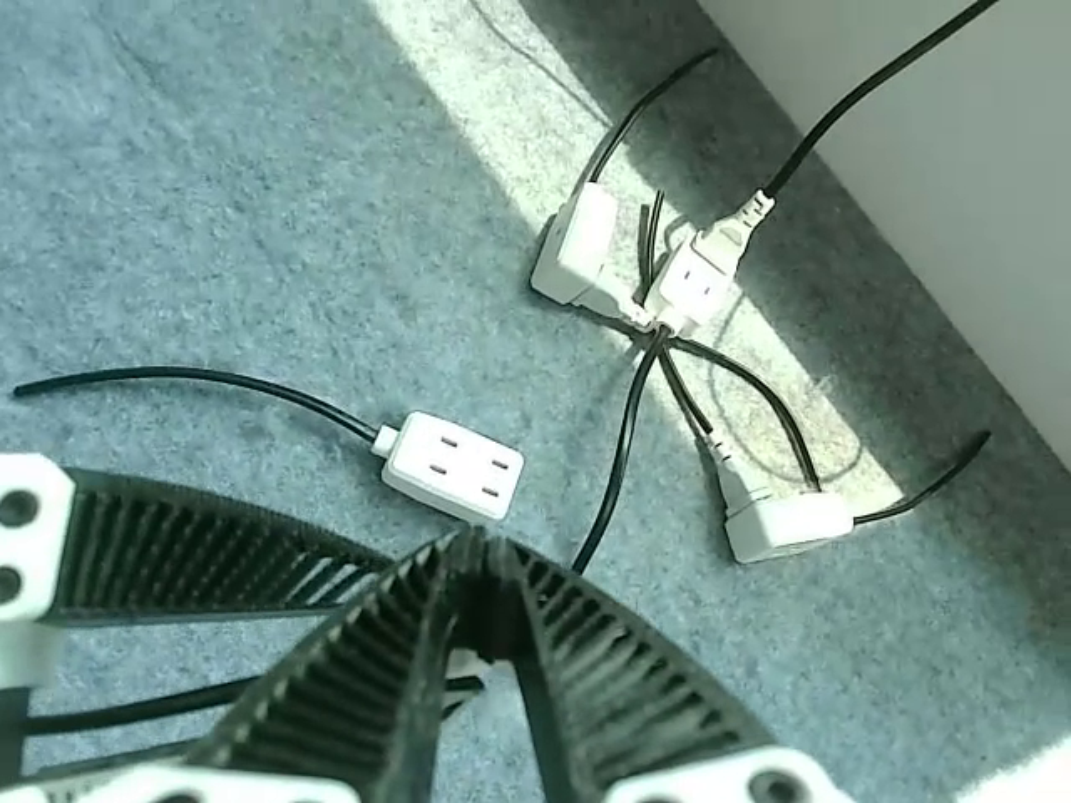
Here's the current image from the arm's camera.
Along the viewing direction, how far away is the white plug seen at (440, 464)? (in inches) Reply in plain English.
From the viewpoint of this photo, the white plug seen at (440, 464) is 10.3 in away.
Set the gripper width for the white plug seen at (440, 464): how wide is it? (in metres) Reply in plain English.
The estimated width of the white plug seen at (440, 464) is 0.030 m.
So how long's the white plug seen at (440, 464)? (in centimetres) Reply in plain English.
Measured along its longest side, the white plug seen at (440, 464) is about 5.2 cm.
